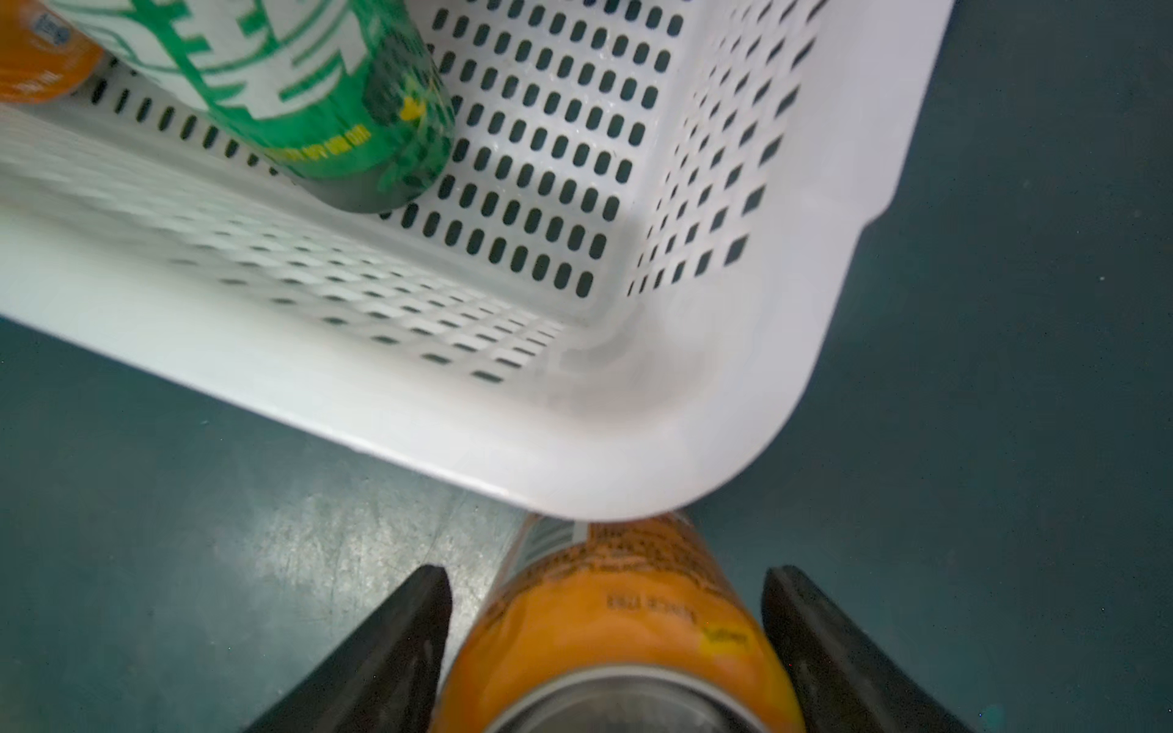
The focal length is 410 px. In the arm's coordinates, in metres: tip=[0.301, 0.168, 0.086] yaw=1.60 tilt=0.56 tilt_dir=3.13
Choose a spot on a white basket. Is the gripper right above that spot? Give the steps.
White basket: pixel (572, 469)
Where the gripper would land: (599, 592)
Offset right in the image ≈ -0.005 m
Offset up in the image ≈ 0.031 m
Image right, in the arm's axes = (cos(yaw), sin(yaw)) = (cos(1.60), sin(1.60)) = (-0.029, 1.000)
Image up, in the arm's axes = (-sin(yaw), cos(yaw)) = (-1.000, -0.029)
Move = offset right × image right + offset up × image up = -0.005 × (-0.029, 1.000) + 0.031 × (-1.000, -0.029) = (-0.031, -0.006) m
Goal = tip + move = (0.301, 0.168) + (-0.031, -0.006) = (0.270, 0.162) m
Distance to move = √((-0.031)² + (-0.006)²) = 0.032 m
Lined up (within 0.02 m)? 0.032 ≥ 0.02, so no
